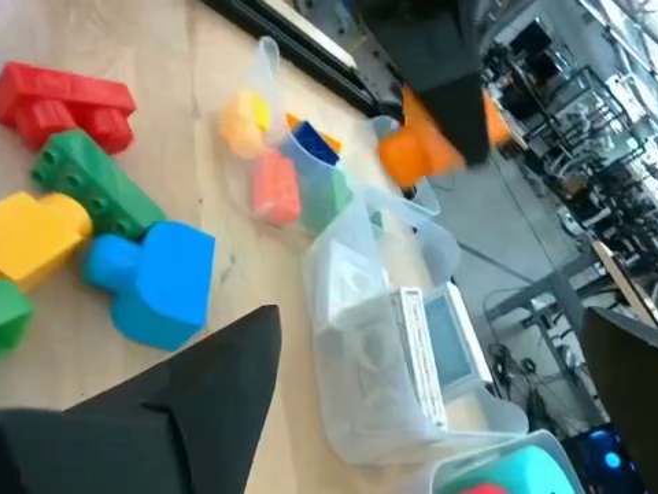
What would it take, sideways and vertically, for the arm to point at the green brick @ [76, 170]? left by 6.9 inches, up by 0.5 inches
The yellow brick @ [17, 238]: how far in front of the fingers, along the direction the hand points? 3.1 inches
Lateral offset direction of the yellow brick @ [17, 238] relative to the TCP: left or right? left
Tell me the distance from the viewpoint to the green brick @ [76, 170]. 8.9 inches
